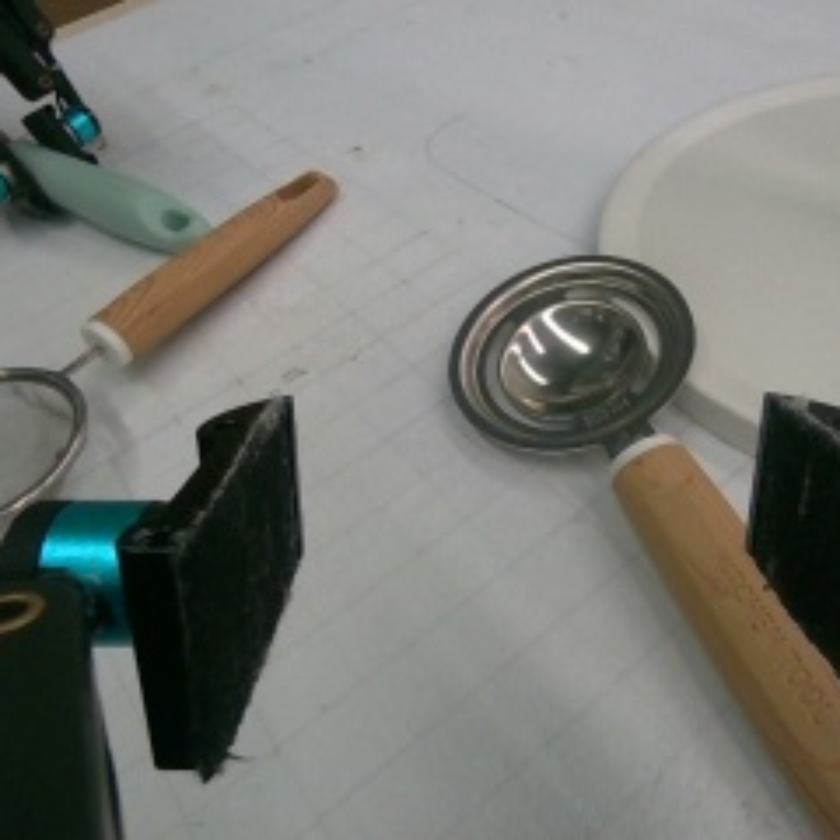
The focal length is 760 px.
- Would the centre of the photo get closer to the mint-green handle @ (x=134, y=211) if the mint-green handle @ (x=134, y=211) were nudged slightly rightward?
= yes
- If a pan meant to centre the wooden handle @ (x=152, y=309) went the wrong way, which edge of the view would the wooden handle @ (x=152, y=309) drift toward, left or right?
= left
